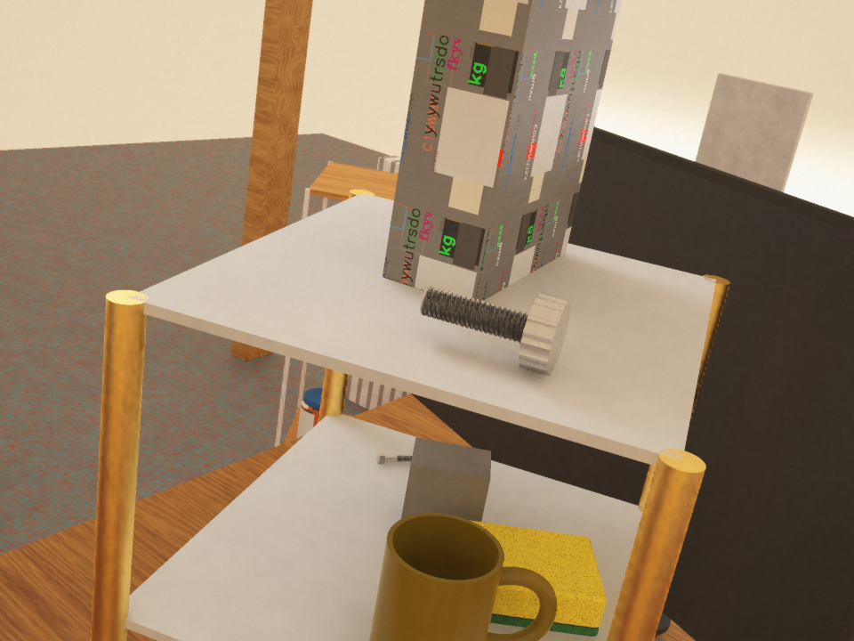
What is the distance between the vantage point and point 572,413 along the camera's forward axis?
0.44 m

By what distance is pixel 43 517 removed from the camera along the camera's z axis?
2151mm

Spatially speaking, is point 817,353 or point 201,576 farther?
point 817,353

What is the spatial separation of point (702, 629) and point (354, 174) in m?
1.31

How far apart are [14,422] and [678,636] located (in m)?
2.06

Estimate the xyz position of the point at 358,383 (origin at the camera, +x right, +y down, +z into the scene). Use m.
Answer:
(-0.206, 0.190, 2.905)

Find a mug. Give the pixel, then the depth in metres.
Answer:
[445,601], 0.499 metres

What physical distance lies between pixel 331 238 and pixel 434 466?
169 millimetres

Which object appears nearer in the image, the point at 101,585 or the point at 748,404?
the point at 101,585

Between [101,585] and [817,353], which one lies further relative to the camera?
[817,353]

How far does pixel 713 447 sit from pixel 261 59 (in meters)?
2.29

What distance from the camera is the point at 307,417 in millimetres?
1950

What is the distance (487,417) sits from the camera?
104.7 centimetres

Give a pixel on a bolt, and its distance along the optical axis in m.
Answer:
(391, 458), 0.755 m

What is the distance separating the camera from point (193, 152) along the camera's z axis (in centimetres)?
566.8

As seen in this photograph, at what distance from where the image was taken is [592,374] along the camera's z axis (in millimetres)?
484

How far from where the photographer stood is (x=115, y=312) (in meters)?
0.47

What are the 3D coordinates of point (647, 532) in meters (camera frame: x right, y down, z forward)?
(0.096, 0.092, 0.416)

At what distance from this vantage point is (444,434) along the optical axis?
49.35 inches
